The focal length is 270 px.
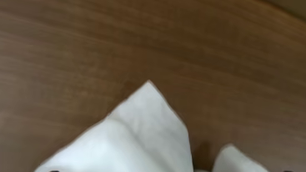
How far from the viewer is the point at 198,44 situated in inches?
10.41

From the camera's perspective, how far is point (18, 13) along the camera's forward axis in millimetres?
219

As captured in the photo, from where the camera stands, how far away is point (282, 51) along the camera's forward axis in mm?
298

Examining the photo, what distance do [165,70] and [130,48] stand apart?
0.121 feet

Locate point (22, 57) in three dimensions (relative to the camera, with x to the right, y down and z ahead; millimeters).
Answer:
(-99, -21, 213)

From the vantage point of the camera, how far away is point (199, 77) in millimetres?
257

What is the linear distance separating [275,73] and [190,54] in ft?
0.341

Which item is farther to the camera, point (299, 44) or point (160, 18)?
point (299, 44)

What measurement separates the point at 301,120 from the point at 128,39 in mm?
206

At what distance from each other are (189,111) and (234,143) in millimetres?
55

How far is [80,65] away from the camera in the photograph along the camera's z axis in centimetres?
22.5

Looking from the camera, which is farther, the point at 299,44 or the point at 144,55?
the point at 299,44

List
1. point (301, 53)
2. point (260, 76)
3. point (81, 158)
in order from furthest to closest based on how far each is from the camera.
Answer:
point (301, 53), point (260, 76), point (81, 158)

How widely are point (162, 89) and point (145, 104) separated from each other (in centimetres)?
2.2

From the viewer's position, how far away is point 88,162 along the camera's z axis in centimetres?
20.4

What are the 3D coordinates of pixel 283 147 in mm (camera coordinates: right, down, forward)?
(136, 64, 270)

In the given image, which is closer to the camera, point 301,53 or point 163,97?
point 163,97

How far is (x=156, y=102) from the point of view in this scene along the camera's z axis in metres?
0.236

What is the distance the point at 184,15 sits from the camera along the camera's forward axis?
26.7cm

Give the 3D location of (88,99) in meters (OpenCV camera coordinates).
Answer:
(-0.051, 0.010, 0.221)

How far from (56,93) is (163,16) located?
0.394 ft

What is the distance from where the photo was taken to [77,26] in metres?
0.231

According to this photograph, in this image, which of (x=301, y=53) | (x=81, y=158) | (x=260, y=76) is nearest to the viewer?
(x=81, y=158)
